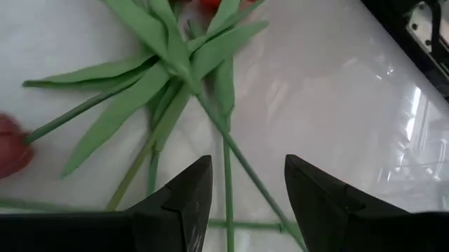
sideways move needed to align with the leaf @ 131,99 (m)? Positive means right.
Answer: -0.070
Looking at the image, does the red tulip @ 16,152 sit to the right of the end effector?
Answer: no
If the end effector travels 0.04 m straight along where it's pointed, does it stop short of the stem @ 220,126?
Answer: yes
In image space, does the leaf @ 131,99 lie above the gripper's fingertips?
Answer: yes
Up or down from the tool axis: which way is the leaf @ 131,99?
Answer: up
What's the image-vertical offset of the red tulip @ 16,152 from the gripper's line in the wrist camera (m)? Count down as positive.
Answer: -0.006
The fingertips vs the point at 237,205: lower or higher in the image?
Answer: higher
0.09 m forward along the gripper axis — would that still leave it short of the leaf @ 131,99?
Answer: no
